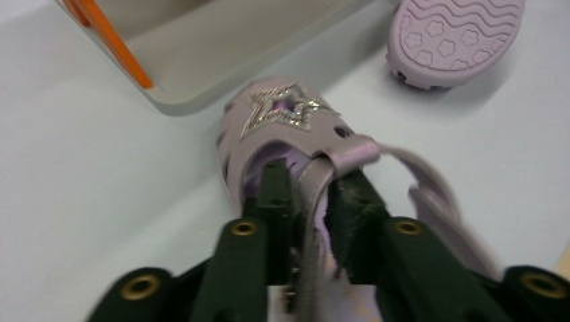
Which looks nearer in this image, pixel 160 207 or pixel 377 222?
pixel 377 222

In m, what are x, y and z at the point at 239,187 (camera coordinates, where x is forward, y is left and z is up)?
(0.129, 0.020, -0.011)

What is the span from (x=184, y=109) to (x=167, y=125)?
16 mm

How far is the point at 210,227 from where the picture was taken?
0.157 metres

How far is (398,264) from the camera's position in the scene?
0.198ft

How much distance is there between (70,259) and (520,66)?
0.322m

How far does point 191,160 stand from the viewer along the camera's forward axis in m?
0.181

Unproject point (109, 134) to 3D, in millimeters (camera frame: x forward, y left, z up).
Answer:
(195, 118, 18)

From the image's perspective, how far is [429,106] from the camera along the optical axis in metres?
0.199

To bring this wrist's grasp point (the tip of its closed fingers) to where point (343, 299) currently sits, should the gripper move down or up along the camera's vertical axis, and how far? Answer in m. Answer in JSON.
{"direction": "down", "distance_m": 0.045}

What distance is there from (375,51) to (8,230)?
268 mm

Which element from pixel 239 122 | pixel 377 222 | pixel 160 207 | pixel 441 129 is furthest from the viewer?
pixel 441 129

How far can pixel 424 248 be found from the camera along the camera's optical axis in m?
0.062

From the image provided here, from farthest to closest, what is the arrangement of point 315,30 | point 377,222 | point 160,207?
1. point 315,30
2. point 160,207
3. point 377,222

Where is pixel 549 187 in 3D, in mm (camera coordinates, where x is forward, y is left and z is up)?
(164, -150, -15)

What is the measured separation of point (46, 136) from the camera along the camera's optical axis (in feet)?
0.642

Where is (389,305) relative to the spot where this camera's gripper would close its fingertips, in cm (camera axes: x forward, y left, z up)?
(-4.6, -1.5, -2.6)

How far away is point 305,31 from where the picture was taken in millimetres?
236

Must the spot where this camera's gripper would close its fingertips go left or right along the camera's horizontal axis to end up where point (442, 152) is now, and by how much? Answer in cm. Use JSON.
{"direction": "right", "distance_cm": 8.7}

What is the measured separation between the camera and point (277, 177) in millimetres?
91

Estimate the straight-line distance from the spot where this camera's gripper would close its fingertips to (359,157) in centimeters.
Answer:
2.9

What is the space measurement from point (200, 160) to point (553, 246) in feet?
0.641

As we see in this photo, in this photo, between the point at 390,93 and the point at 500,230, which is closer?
the point at 500,230

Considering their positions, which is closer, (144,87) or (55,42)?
(144,87)

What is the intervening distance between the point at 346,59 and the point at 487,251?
0.162 meters

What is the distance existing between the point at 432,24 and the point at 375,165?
9.6 centimetres

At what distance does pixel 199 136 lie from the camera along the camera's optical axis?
0.191 m
